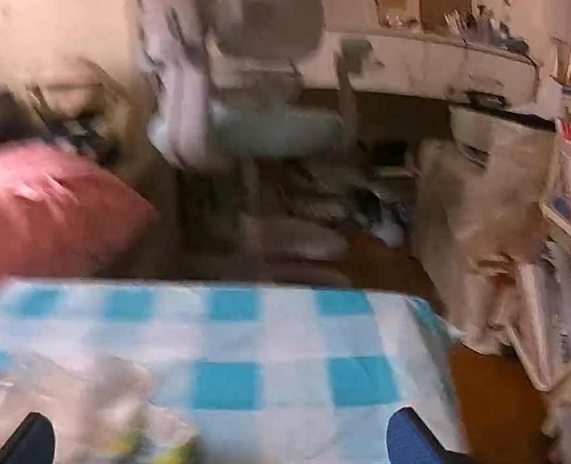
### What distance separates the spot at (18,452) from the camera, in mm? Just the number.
69

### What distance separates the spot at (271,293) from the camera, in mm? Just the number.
419

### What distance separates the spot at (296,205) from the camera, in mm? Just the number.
1546

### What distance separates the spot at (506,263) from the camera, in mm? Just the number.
880

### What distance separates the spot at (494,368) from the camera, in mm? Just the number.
902

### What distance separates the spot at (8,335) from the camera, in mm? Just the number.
336

